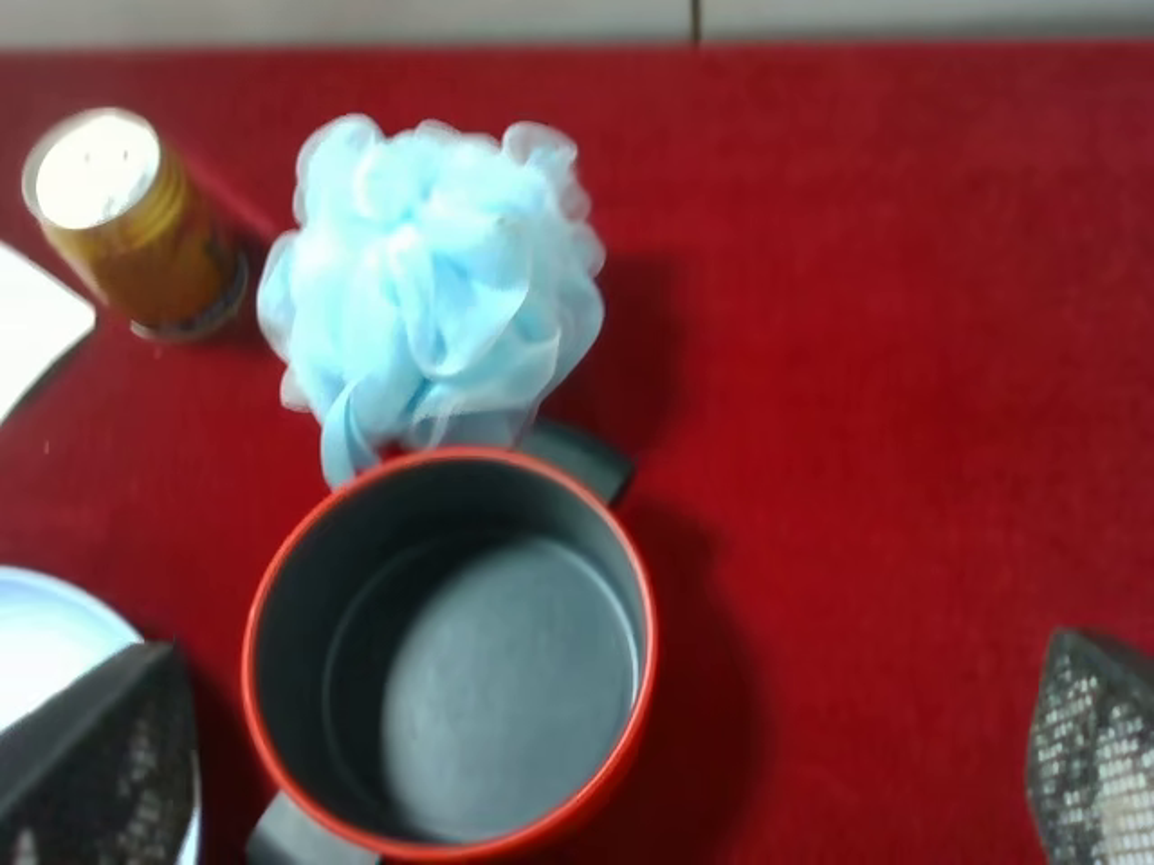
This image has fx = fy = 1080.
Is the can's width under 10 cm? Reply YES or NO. YES.
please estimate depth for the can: 45.1 cm.
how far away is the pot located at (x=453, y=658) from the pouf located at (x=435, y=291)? 14.9 cm.
